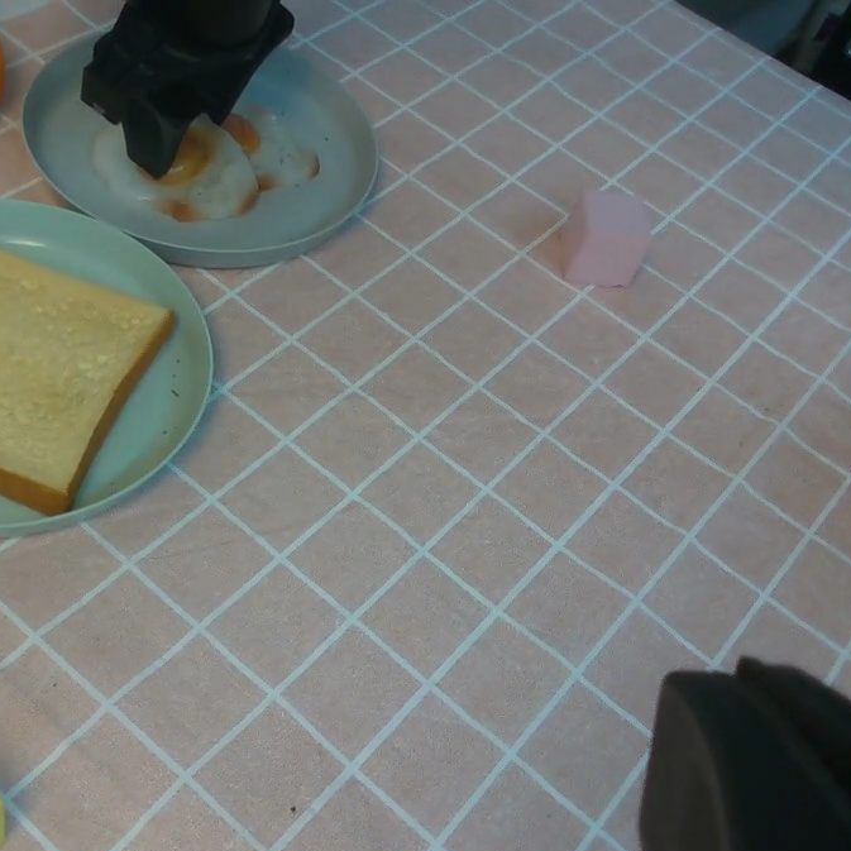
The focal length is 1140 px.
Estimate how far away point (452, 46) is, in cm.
72.1
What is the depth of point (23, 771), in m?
0.404
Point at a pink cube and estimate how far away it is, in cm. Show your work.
Pixel: (605, 232)
Opposite edges: (601, 286), (610, 192)
Apparent size = √((610 − 601)² + (286 − 192)²) = 94 px
Physical size ≈ 4.8 cm
Distance = focal length × physical size ÷ apparent size = 1140 × 4.8 ÷ 94 = 58.2 cm
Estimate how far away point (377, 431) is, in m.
0.524
